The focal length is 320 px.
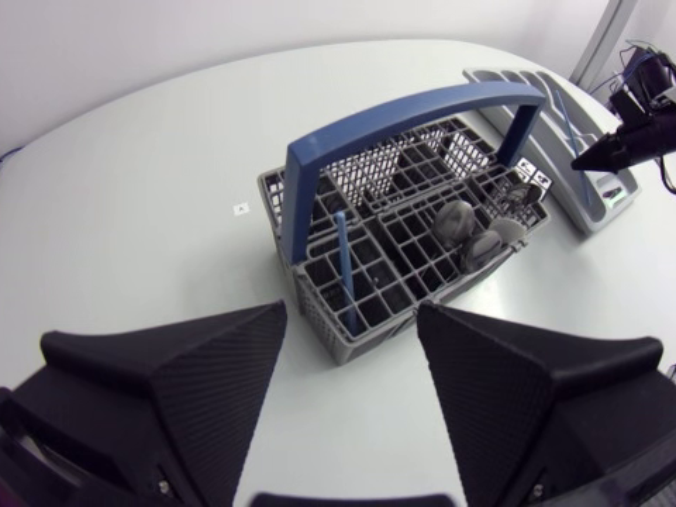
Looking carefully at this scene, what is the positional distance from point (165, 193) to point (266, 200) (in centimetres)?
22.7

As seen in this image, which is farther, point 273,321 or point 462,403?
point 273,321

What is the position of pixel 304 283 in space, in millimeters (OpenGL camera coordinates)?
(-21, -20, -206)

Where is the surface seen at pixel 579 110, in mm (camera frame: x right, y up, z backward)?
(524, 301, -494)

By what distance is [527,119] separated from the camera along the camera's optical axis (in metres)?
0.212

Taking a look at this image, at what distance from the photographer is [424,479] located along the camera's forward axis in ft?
0.793

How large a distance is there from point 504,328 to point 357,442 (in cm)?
25.0

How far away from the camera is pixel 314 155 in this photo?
0.447ft

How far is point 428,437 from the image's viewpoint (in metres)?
0.262

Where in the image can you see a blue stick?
[345,259]

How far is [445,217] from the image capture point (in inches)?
8.39

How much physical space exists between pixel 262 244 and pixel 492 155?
10.18 inches

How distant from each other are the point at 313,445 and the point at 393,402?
86 mm

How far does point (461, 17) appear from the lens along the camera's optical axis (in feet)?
2.028

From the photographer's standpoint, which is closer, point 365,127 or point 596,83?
point 365,127

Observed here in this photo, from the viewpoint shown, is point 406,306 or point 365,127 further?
point 406,306

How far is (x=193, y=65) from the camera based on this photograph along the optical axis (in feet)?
1.682

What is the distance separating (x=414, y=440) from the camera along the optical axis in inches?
10.27
